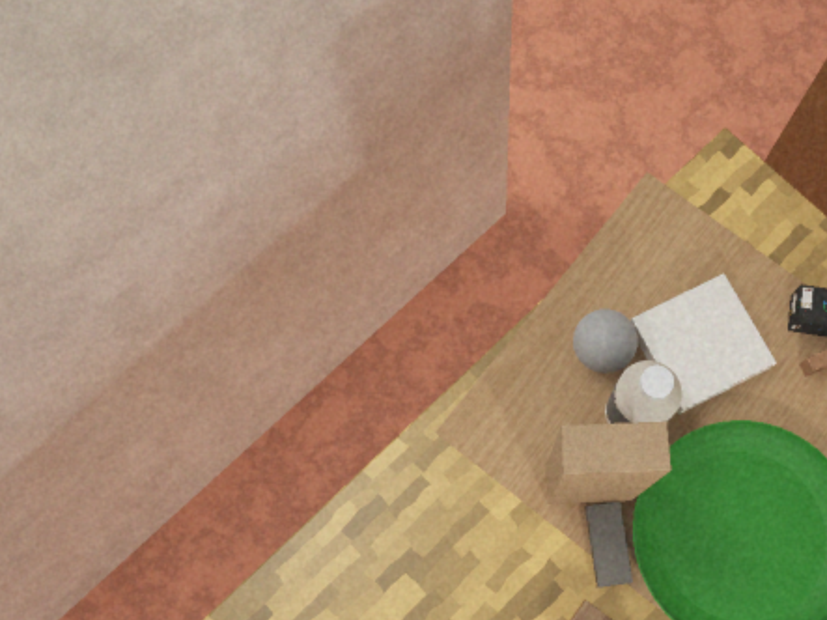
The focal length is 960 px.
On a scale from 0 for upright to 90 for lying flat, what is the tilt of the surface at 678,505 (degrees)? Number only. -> 90
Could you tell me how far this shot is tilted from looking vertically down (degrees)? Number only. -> 18
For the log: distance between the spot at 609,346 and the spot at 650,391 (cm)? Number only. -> 11
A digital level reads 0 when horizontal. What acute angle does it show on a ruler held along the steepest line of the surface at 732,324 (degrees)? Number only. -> 0
